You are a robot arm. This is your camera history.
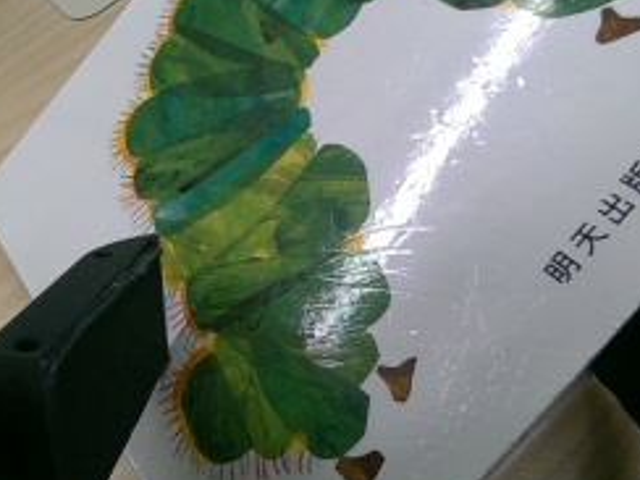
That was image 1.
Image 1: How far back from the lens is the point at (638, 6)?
7.6 centimeters

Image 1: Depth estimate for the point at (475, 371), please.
7.3 centimeters

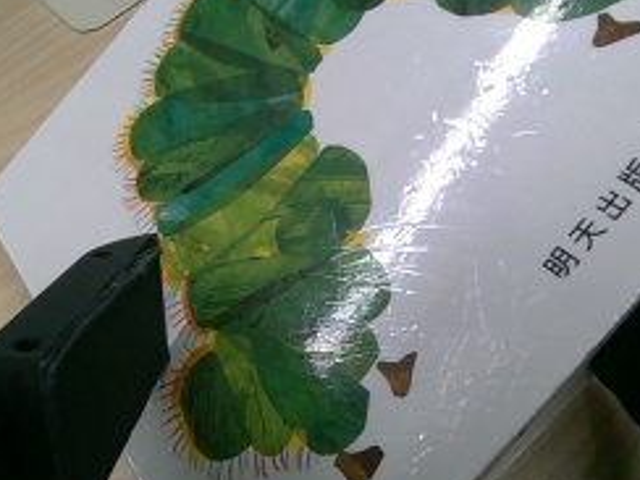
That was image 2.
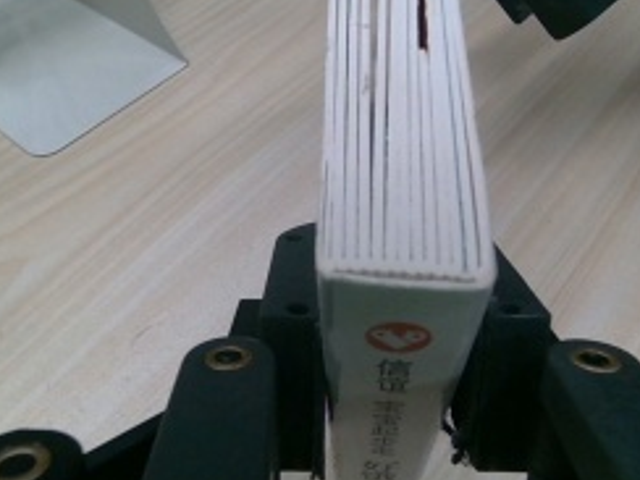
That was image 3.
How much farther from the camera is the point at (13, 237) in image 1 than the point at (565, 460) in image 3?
5.9 centimeters

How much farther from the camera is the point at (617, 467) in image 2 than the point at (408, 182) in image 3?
3.3 centimeters

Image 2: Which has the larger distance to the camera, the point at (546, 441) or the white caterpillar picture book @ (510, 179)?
The point at (546, 441)

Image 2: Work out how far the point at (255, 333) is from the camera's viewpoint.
8.6 centimeters

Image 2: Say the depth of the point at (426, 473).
7.1 centimeters

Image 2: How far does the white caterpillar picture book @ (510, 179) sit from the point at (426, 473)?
4.0 centimeters

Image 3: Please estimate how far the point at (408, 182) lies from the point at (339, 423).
4.0 centimeters

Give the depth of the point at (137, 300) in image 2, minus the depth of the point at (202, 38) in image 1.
-2.8 centimeters

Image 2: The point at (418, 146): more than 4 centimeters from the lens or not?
Yes

